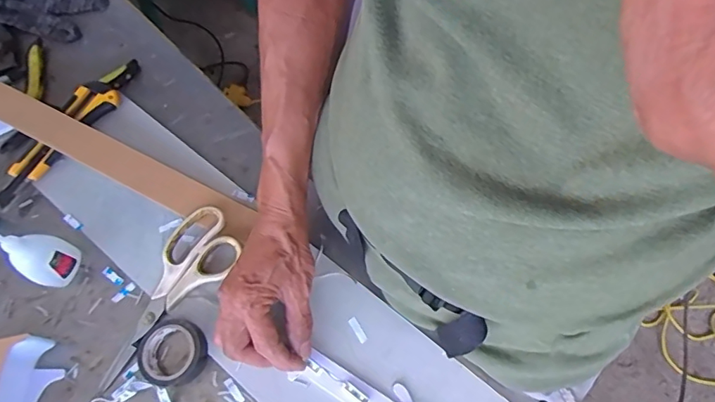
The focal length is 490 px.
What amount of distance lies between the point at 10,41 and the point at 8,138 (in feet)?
0.469

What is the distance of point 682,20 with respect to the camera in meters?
0.071

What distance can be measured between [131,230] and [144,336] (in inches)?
4.73

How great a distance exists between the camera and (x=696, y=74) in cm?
7.1

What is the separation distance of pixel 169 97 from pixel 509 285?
1.558 feet

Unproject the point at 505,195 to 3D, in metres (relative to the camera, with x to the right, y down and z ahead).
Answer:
(0.077, -0.003, 0.250)

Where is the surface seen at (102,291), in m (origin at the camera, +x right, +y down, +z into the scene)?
(-0.253, 0.090, 0.504)

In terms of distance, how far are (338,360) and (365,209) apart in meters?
0.189

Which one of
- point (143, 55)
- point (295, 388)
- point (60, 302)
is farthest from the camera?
point (143, 55)

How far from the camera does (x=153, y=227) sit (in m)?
0.525

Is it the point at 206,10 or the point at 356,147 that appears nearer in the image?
the point at 356,147

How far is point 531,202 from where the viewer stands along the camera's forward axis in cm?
24.5

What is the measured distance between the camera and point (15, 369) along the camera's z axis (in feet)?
1.518

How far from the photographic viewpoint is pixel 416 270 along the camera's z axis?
311 millimetres

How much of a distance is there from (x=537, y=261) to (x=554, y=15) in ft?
0.418

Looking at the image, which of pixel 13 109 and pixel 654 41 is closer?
pixel 654 41

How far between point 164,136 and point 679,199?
0.511 metres

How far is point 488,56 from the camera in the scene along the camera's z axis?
0.770 feet

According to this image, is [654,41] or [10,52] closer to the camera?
[654,41]

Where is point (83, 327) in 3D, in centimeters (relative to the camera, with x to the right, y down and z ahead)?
(-26.5, 12.2, 49.2)

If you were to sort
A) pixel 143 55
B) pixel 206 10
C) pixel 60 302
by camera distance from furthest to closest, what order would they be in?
pixel 206 10 > pixel 143 55 > pixel 60 302

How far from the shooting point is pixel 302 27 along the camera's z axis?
0.401 meters

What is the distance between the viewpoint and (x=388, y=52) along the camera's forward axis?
28.5 centimetres
